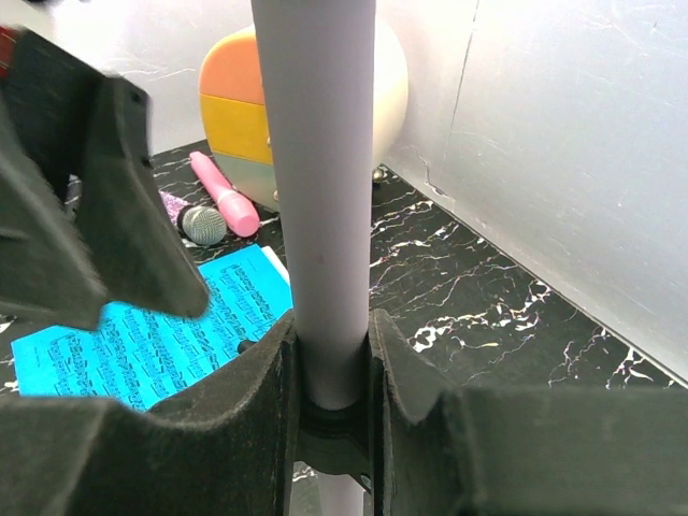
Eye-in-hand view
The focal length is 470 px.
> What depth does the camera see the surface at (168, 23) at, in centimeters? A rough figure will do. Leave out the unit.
74
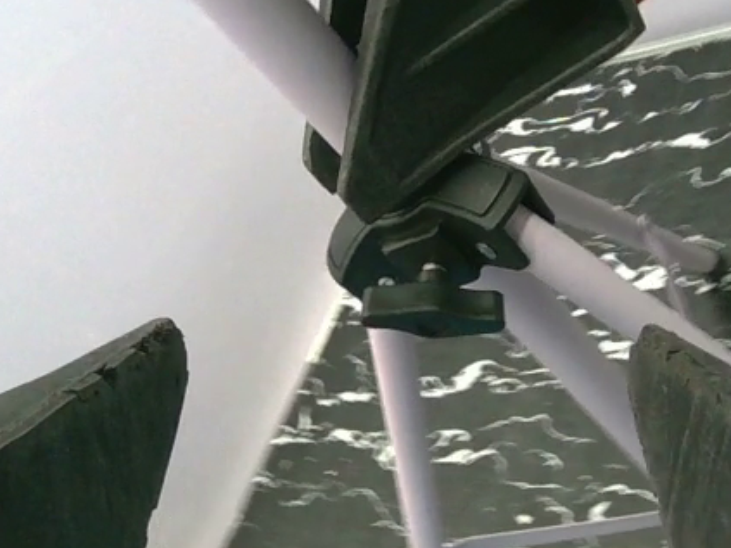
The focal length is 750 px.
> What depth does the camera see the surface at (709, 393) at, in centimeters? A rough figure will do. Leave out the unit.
10
